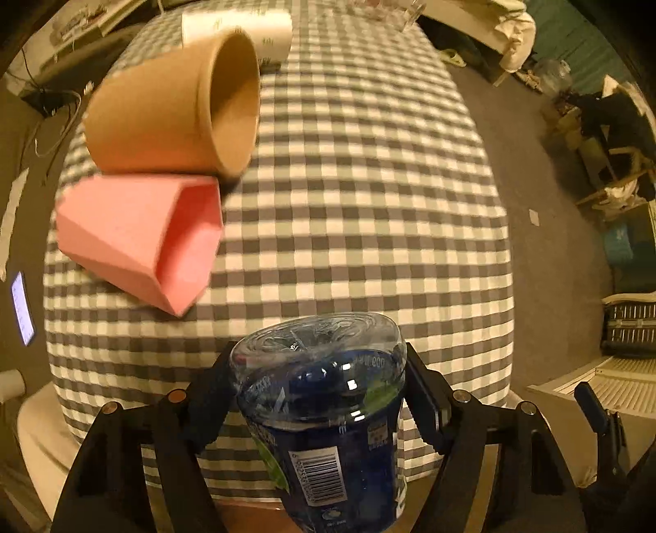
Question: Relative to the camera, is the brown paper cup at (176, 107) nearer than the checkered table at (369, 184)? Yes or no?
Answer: yes

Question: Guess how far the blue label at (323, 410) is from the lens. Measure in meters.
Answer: 0.066 meters

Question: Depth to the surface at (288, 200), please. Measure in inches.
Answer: 5.7 inches

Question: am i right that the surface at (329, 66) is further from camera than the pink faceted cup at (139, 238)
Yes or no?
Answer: yes

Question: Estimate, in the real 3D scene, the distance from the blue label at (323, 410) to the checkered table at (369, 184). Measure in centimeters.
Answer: 13.5 centimeters

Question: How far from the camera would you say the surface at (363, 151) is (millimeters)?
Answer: 154 millimeters

